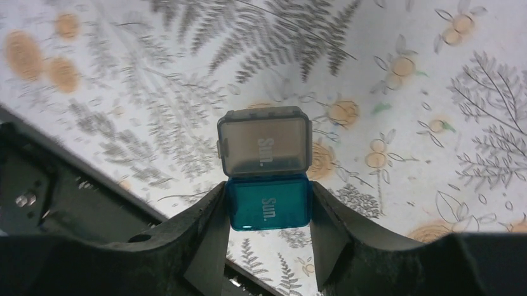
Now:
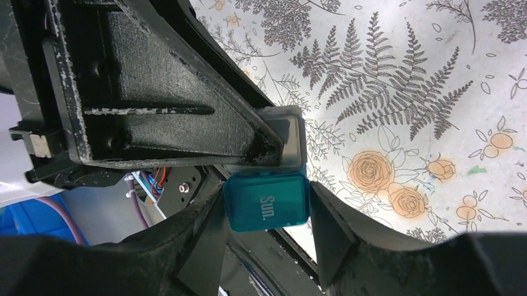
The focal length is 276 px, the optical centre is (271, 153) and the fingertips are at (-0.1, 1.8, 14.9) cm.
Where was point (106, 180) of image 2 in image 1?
out of view
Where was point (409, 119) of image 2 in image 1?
[297, 54]
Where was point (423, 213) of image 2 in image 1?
[331, 170]
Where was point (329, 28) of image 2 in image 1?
out of view
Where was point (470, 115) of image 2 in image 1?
[366, 38]
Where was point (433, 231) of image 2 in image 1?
[345, 188]
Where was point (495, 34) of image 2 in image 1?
out of view
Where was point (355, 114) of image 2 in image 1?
[231, 57]
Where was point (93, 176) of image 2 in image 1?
out of view
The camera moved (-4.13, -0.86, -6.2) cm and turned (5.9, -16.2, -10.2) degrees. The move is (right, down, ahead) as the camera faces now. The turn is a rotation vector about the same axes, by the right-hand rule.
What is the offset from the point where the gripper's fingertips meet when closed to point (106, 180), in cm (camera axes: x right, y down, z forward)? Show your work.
Same point in image 1: out of view, so can't triangulate
Depth ≈ 31.4 cm
Right of the camera ≈ -19.0 cm
Down from the camera ≈ 3.0 cm
Offset = (right, down, depth) - fingertips = (-19.0, 3.0, 31.4) - (-0.1, 1.8, 14.9) = (-18.9, 1.2, 16.5) cm
Between the fingers? no
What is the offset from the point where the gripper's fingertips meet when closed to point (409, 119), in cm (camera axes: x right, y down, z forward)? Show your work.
Same point in image 1: (297, 54)
Lens distortion: small
Without the rotation = (297, 54) rotated by (-5.9, 16.2, 10.2) degrees = (394, 92)
Disparity in y = 92 - 119 = -27 px
Pixels from centre = 92 - 153 = -61 px
Depth = (focal length · move down - pixels from centre · move ahead) / disparity = (276 · (-0.86) - (-61) · (-6.2)) / (-27) = (-237.36 - 378.2) / (-27) = -615.56 / (-27) = 22.8 cm
Right of the camera = (x - centre x) · depth / focal length = (409 - 271) · 22.8 / 276 = 11.4 cm
Down from the camera = (y - centre y) · depth / focal length = (119 - 153) · 22.8 / 276 = -2.8 cm
Offset = (right, down, depth) - fingertips = (11.4, -2.8, 22.8) - (-0.1, 1.8, 14.9) = (11.5, -4.6, 7.9) cm
Between the fingers? no
